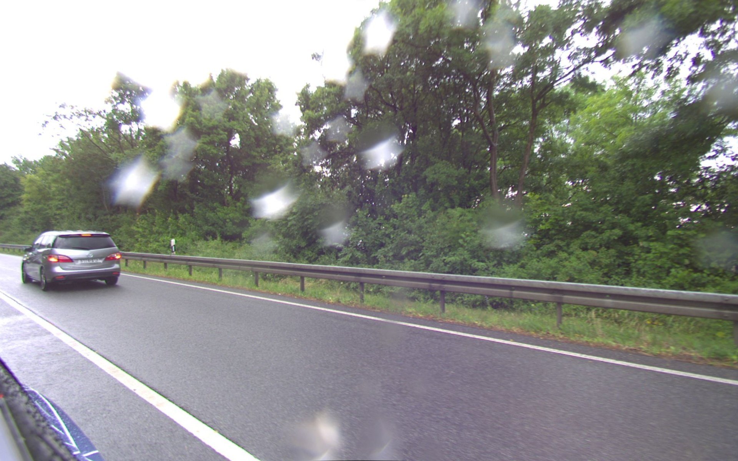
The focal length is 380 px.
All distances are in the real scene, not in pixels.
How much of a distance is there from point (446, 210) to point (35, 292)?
11.2 meters

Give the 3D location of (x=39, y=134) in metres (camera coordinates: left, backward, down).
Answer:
(20.44, -24.21, -5.80)

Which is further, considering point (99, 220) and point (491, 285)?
point (99, 220)

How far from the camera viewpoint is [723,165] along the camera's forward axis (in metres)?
9.52

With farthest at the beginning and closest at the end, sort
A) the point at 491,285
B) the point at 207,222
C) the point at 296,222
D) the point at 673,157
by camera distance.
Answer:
1. the point at 207,222
2. the point at 296,222
3. the point at 673,157
4. the point at 491,285

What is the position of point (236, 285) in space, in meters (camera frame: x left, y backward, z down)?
(3.67, -11.16, 1.58)

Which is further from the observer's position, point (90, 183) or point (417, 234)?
point (90, 183)

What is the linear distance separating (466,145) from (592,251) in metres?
6.68

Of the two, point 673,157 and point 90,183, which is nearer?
point 673,157

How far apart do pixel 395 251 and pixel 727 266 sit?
22.4 feet

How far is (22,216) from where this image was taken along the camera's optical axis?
43570 millimetres

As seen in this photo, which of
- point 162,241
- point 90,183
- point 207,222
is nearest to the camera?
point 162,241

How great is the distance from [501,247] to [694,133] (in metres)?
4.28

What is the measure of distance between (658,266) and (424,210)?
5509 millimetres

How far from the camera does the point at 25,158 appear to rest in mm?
64139

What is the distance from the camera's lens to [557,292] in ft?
19.1

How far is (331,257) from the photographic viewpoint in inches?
493

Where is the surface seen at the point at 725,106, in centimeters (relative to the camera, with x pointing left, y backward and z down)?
(-679, -719, -223)

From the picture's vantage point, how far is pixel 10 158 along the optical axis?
61181mm

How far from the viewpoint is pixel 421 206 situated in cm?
1154

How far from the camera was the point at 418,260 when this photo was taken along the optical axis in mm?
10075

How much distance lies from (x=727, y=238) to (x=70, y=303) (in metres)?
13.8

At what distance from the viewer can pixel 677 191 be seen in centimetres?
1017
